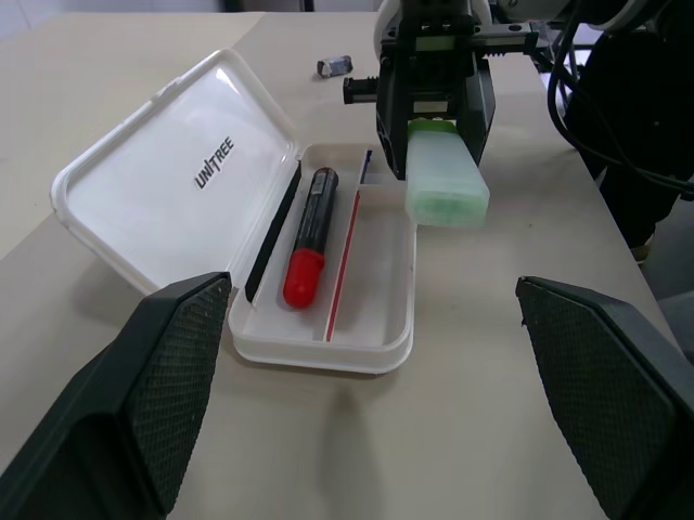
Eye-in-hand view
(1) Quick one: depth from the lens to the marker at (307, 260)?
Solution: Close to 0.222m.
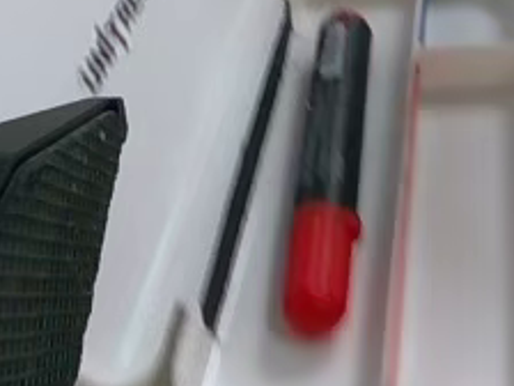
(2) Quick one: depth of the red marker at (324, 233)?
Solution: Close to 0.218m.
